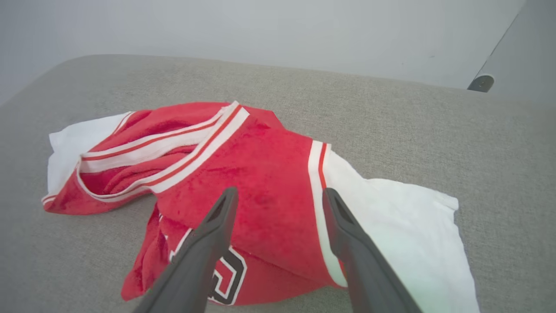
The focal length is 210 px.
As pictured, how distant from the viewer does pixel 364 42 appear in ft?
1.457

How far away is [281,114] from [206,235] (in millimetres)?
221

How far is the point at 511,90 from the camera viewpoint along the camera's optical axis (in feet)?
1.558

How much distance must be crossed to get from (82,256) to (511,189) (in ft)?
1.391

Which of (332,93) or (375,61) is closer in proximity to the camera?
(332,93)

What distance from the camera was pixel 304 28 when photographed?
0.458 meters

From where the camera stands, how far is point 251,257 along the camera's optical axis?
0.153m

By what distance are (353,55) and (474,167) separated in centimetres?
36.8

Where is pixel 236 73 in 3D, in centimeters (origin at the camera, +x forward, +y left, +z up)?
(34.9, 7.0, 16.4)

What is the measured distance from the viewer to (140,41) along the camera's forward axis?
61.0 cm

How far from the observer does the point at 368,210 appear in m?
0.162

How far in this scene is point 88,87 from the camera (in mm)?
364

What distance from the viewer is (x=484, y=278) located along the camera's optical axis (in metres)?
0.159

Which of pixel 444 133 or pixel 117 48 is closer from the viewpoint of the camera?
pixel 444 133

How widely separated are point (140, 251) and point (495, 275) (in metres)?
0.286

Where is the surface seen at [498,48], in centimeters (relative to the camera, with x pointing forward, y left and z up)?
(41.8, -46.1, 26.2)

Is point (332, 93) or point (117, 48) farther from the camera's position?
point (117, 48)
